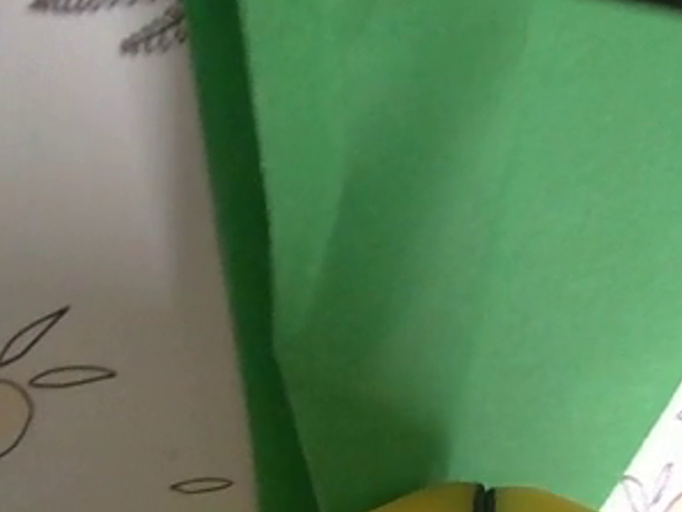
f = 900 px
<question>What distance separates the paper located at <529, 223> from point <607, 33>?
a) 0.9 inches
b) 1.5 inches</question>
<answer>a</answer>
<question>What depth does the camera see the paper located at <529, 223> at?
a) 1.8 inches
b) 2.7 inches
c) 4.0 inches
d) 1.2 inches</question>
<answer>c</answer>
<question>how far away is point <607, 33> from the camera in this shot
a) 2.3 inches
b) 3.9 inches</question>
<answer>b</answer>
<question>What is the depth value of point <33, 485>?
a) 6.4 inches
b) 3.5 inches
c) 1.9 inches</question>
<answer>b</answer>
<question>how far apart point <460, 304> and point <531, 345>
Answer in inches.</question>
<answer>0.5 inches</answer>
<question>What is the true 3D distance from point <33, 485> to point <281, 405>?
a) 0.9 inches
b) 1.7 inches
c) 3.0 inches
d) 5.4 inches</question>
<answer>a</answer>
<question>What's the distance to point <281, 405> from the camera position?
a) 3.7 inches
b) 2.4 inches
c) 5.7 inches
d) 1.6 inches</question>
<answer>a</answer>
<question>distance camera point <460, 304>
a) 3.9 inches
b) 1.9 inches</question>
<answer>a</answer>
